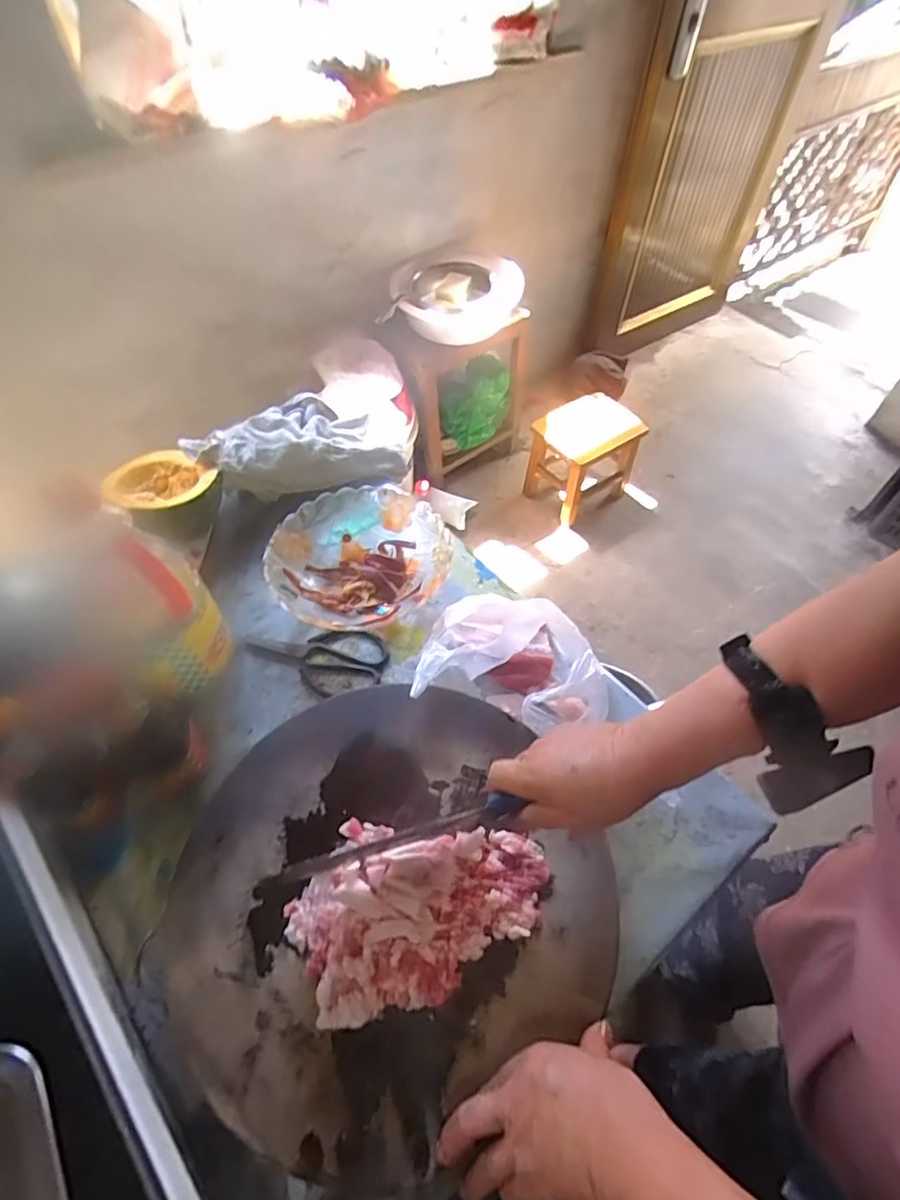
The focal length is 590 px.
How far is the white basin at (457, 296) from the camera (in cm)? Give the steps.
Opposite edges: (390, 294), (523, 294)
Actual size: about 34.5 cm
Size in the image = 523 - 390 = 133 px
Depth = focal length * actual size / size in the image = 590 * 34.5 / 133 = 153.0 cm
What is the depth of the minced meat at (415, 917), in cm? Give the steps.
Opposite edges: (288, 945), (549, 868)
Actual size: about 22.0 cm
Size in the image = sqrt((549 - 288)^2 + (945 - 868)^2) = 272 px
Depth = focal length * actual size / size in the image = 590 * 22.0 / 272 = 47.7 cm
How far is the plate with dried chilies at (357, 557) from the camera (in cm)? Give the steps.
Opposite edges: (263, 557), (452, 557)
Actual size: about 23.9 cm
Size in the image = 452 - 263 = 189 px
Depth = focal length * actual size / size in the image = 590 * 23.9 / 189 = 74.6 cm
